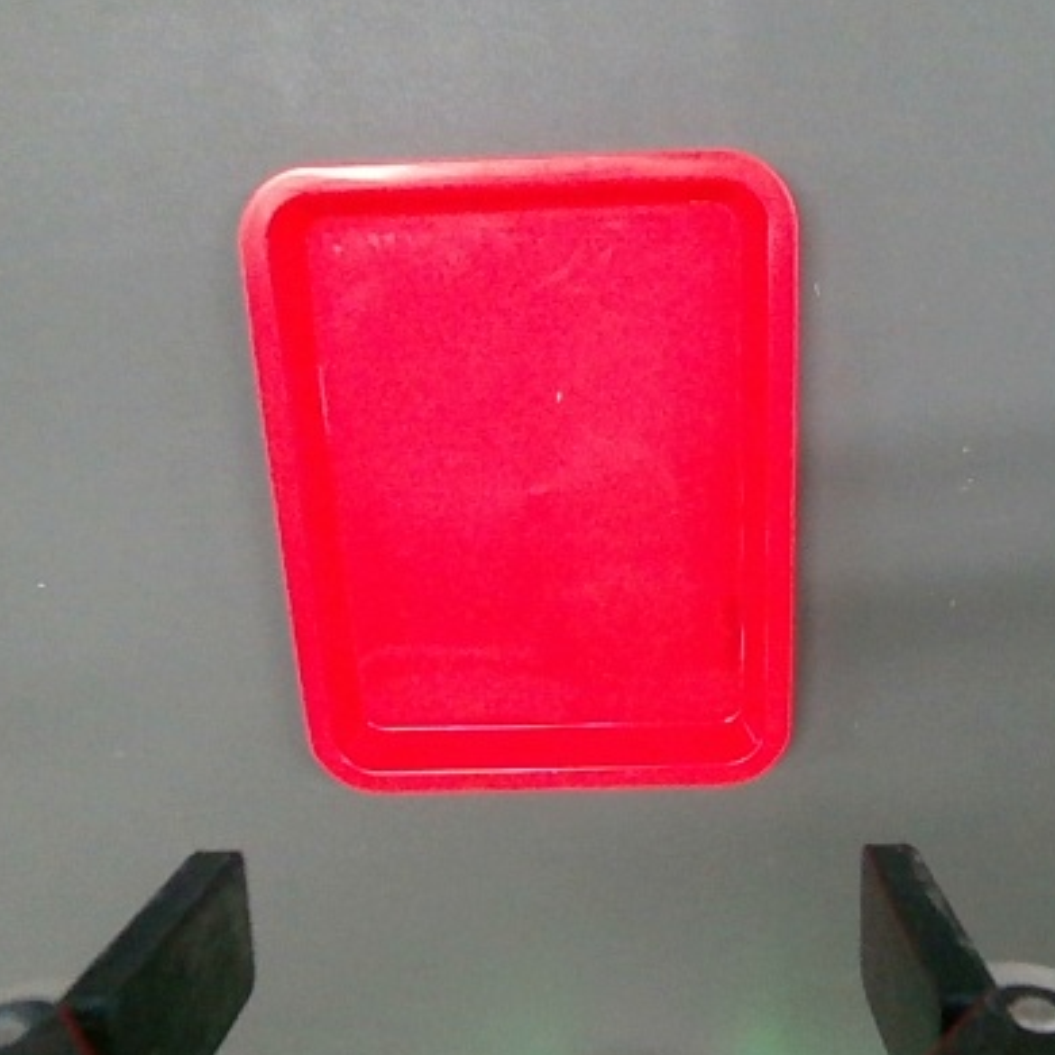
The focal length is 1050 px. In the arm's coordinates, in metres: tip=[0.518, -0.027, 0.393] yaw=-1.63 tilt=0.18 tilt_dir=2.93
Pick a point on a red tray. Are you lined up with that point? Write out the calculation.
Red tray: pixel (528, 361)
Spot straight below the gripper: (625, 435)
Gap right in the picture ≈ -0.048 m
Gap up in the picture ≈ 0.039 m
Picture right, in the arm's axes = (cos(yaw), sin(yaw)) = (cos(-1.63), sin(-1.63)) = (-0.059, -0.998)
Picture up, in the arm's axes = (-sin(yaw), cos(yaw)) = (0.998, -0.059)
Move = gap right · picture right + gap up · picture up = -0.048 · (-0.059, -0.998) + 0.039 · (0.998, -0.059) = (0.042, 0.046) m
New position = tip + move = (0.518, -0.027) + (0.042, 0.046) = (0.560, 0.019) m
Distance to move = √(0.042² + 0.046²) = 0.062 m
Lined up (within 0.02 m)? 0.062 ≥ 0.02, so no
